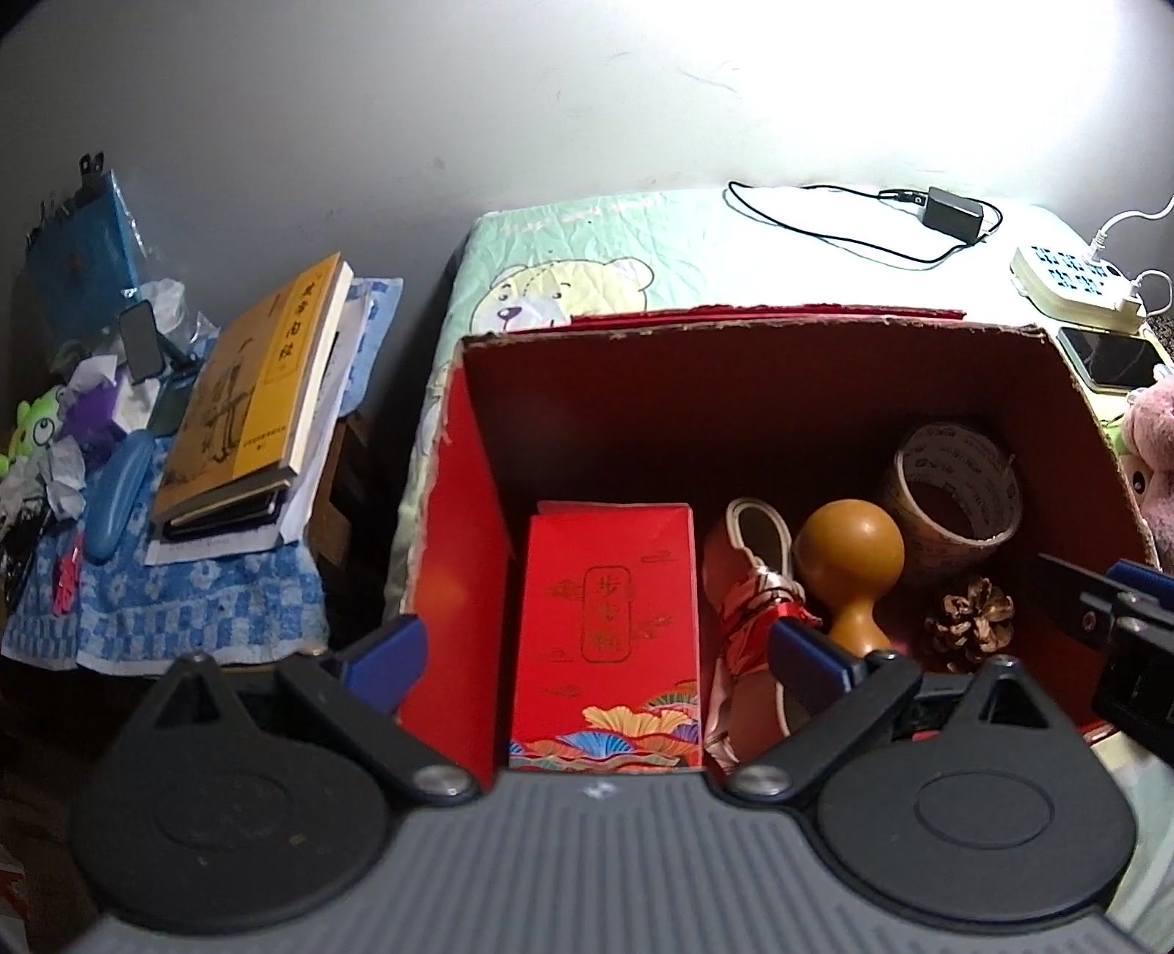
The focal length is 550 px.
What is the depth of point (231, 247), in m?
0.512
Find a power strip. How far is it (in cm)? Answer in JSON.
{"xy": [1049, 276], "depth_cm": 36.9}
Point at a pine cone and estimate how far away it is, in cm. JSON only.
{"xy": [968, 627], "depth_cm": 22.0}
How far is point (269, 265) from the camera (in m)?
0.546
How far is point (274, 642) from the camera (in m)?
0.307
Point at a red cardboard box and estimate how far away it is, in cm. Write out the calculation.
Position in the image: (605, 684)
Opposite edges: (519, 635), (698, 639)
Apparent span = √((698 - 519)² + (639 - 635)²) = 179 px
Physical span ≈ 7.9 cm
Depth = focal length × physical span / apparent span = 550 × 7.9 / 179 = 24.3 cm
